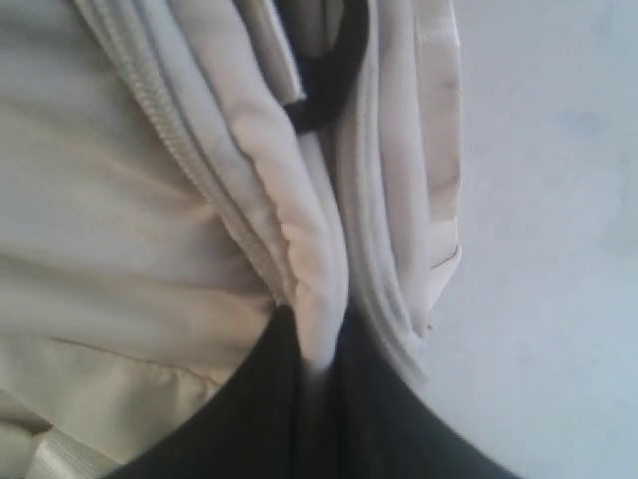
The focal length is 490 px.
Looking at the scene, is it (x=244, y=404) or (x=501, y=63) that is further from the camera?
(x=501, y=63)

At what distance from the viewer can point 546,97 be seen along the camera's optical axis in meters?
0.247

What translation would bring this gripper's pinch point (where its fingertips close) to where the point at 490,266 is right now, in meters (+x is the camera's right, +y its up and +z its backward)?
(0.093, 0.006, -0.143)

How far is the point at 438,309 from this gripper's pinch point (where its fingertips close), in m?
0.162

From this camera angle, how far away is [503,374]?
0.908 feet

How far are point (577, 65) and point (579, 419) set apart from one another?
0.644ft

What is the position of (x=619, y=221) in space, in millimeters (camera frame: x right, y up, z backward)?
(159, -1, -261)

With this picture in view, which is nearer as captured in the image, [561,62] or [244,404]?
[244,404]

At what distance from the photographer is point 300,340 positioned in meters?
0.099

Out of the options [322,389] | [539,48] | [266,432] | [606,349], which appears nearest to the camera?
[266,432]

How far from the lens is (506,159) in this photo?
0.826 feet

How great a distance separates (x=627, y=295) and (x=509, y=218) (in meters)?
0.081

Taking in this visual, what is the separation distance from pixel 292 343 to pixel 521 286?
8.06 inches

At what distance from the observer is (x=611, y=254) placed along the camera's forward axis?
0.869ft

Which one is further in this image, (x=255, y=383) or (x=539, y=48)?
(x=539, y=48)

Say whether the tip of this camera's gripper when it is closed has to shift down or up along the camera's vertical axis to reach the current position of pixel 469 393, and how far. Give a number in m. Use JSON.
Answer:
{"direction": "down", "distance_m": 0.066}

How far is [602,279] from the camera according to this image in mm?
268

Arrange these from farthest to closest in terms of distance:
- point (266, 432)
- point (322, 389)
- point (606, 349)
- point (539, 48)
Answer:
point (606, 349), point (539, 48), point (322, 389), point (266, 432)

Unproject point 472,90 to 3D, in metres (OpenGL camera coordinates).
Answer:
(0.076, 0.063, -0.244)

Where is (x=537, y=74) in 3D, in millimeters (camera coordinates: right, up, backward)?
(108, 71, -244)

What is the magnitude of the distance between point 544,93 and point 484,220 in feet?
0.226

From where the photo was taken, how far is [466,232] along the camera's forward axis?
258 millimetres

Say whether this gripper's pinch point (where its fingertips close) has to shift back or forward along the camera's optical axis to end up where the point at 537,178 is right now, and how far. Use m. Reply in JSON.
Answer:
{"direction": "forward", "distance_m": 0.134}

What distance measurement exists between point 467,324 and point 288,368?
0.204m

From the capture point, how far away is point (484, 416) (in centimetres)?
28.2

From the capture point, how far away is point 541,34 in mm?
241
